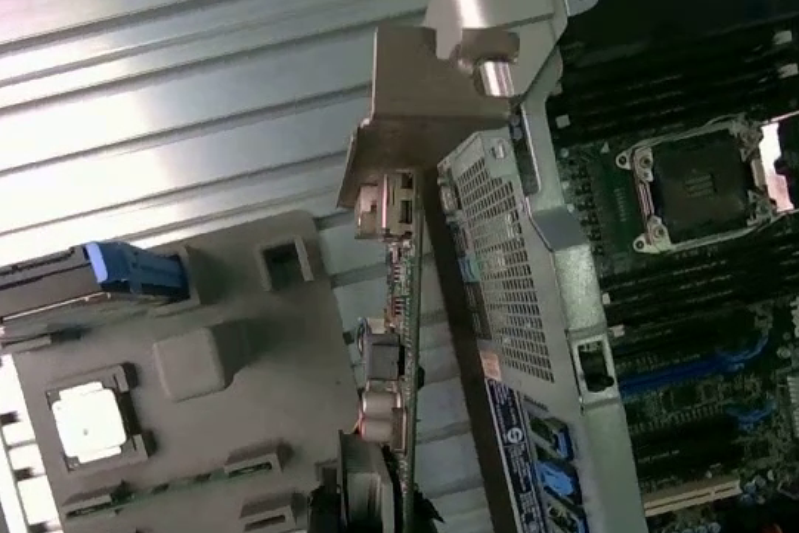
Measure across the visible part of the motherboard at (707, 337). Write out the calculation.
Real size ≈ 31.8 cm
Endpoints: (677, 47), (728, 526)
Size in the image = √((728 - 677)² + (526 - 47)²) = 482 px
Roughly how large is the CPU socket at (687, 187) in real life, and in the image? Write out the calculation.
Real size ≈ 8.2 cm
Endpoints: (638, 198), (764, 172)
Size in the image = √((764 - 638)² + (198 - 172)²) = 129 px
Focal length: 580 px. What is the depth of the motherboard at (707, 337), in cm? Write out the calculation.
Distance = focal length · real size / size in the image = 580 · 31.8 / 482 = 38.3 cm
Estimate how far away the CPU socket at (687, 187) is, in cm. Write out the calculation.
Distance = focal length · real size / size in the image = 580 · 8.2 / 129 = 36.9 cm
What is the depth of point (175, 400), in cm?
25.4
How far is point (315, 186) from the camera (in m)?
0.392
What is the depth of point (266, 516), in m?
0.377
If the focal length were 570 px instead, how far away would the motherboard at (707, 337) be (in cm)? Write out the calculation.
Distance = focal length · real size / size in the image = 570 · 31.8 / 482 = 37.6 cm
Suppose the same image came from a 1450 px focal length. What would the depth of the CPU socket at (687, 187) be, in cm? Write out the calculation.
Distance = focal length · real size / size in the image = 1450 · 8.2 / 129 = 92.2 cm
